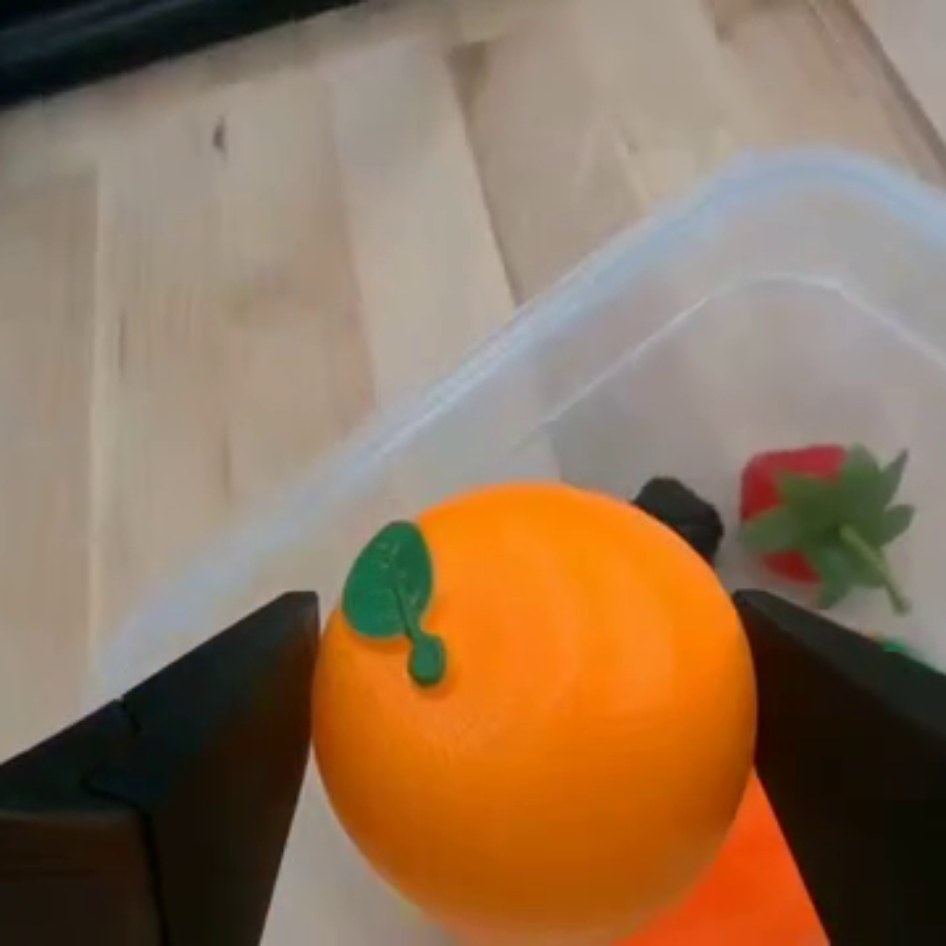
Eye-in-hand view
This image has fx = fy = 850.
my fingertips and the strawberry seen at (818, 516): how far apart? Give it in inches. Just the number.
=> 4.0
